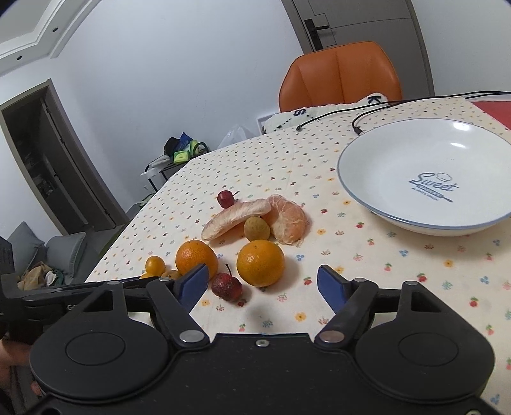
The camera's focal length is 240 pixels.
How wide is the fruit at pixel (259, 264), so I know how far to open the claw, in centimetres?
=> roughly 3.7 cm
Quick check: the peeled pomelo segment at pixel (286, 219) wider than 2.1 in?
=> no
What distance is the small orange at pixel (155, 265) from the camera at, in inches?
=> I'd say 9.6 in.
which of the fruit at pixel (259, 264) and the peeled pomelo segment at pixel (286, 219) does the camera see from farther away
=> It's the peeled pomelo segment.
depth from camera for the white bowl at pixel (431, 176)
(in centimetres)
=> The depth is 20.3 cm.
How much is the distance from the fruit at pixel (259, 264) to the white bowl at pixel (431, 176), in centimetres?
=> Approximately 19.7 cm.
